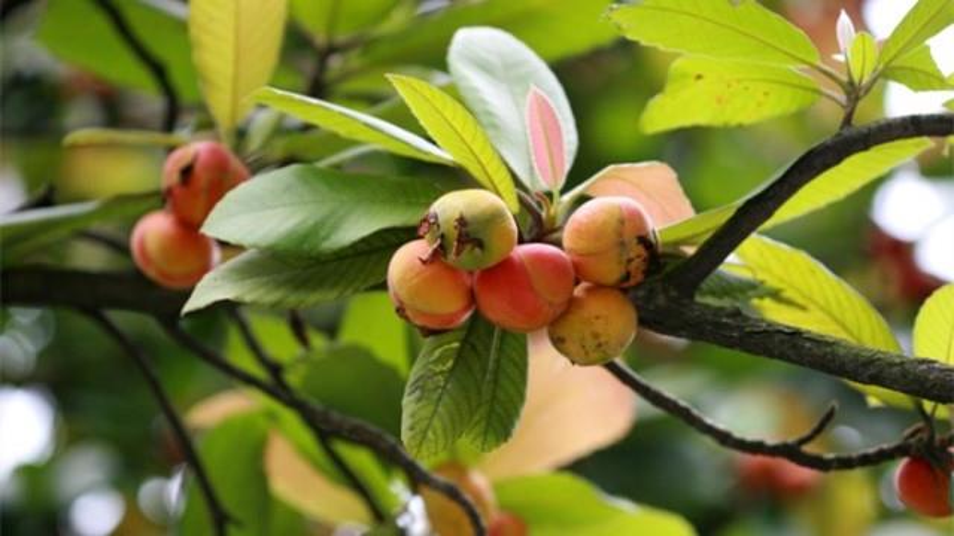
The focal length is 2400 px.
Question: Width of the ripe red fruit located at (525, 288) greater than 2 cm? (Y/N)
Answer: Y

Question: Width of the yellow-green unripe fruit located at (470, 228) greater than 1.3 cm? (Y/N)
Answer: Y

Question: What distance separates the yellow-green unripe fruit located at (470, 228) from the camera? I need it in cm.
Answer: 72.2 cm

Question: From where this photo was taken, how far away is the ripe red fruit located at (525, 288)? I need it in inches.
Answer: 28.9 in

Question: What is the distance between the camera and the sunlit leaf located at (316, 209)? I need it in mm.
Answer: 788 mm

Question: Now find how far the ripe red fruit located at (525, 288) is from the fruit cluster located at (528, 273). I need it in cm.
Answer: 0.5 cm

